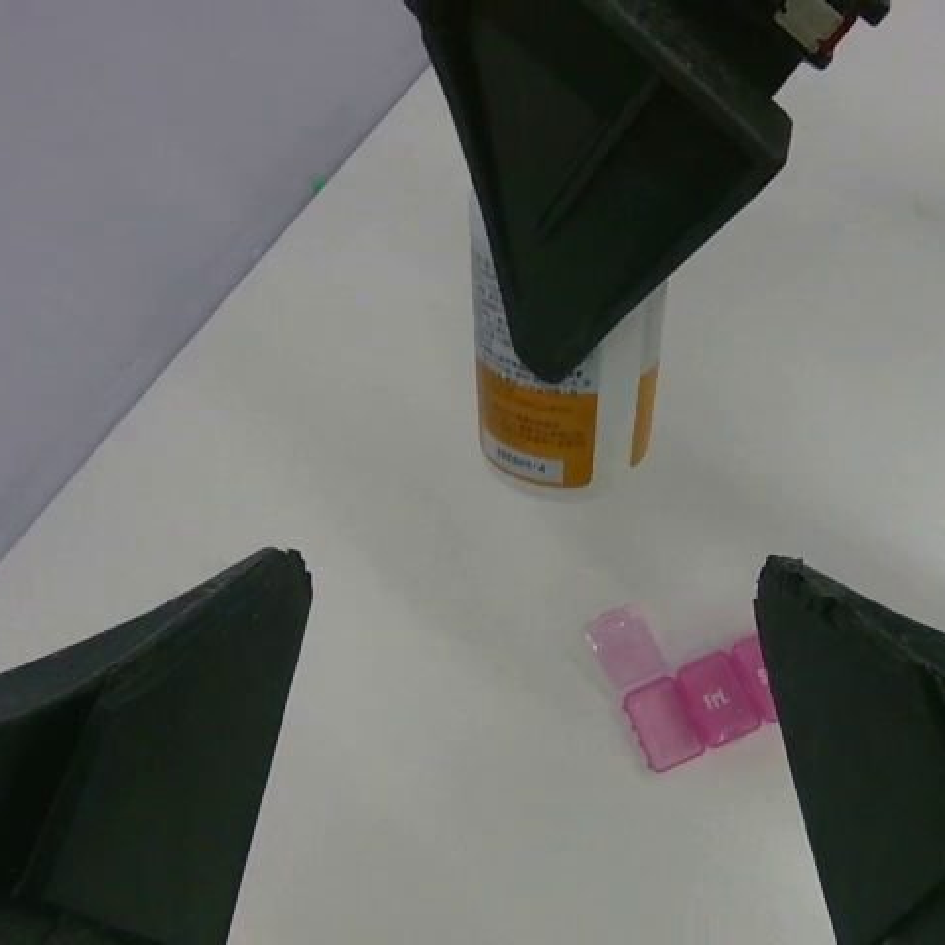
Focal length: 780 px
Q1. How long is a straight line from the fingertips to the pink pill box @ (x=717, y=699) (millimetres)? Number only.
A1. 237

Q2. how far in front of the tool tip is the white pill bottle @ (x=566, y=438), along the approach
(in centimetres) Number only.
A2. 5.6

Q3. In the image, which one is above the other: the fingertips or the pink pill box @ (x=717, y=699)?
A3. the fingertips

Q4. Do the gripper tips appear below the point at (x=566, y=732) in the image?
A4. no

